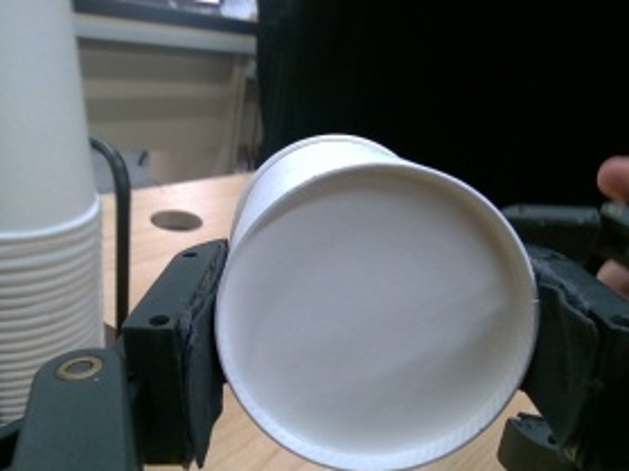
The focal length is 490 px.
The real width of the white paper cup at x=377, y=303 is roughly 5.7 cm.
